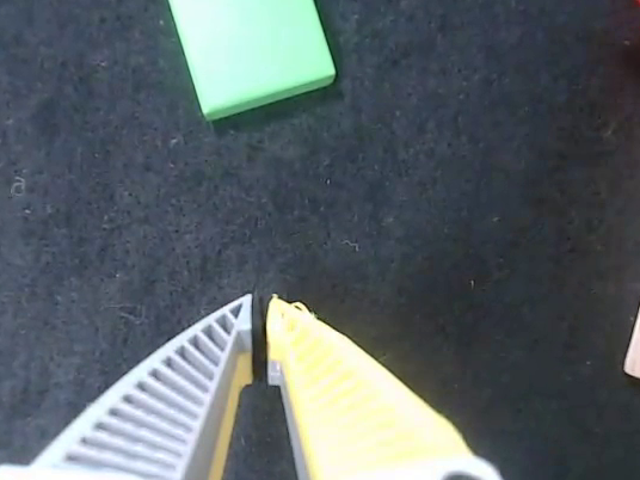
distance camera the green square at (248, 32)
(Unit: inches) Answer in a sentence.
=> The estimated depth of the green square at (248, 32) from the camera is 5.8 inches.
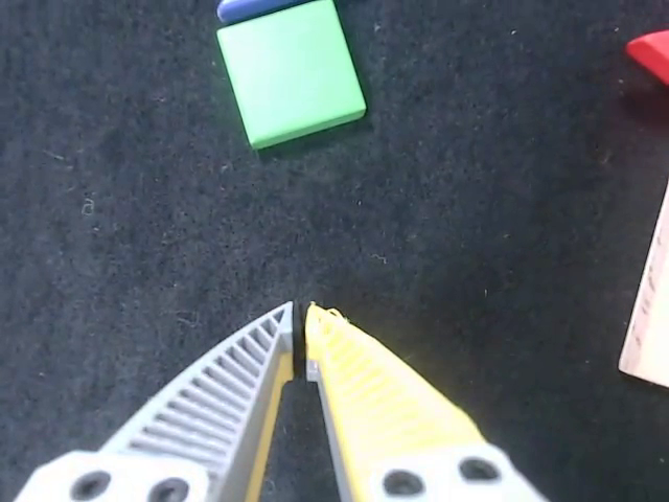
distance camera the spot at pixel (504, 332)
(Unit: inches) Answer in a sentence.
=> The estimated depth of the spot at pixel (504, 332) from the camera is 6.0 inches.
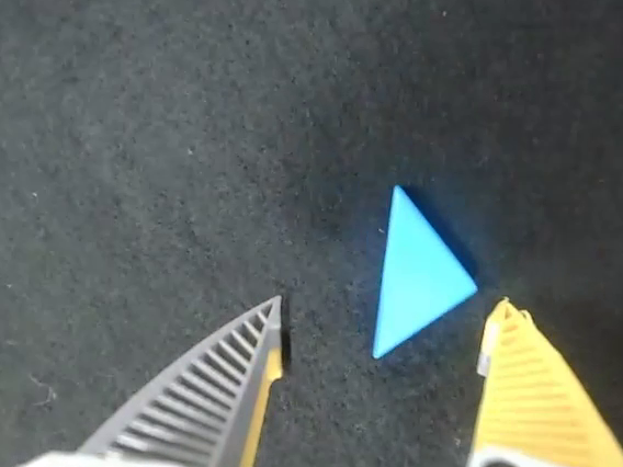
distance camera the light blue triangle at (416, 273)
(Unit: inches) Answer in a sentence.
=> The estimated depth of the light blue triangle at (416, 273) from the camera is 5.6 inches.
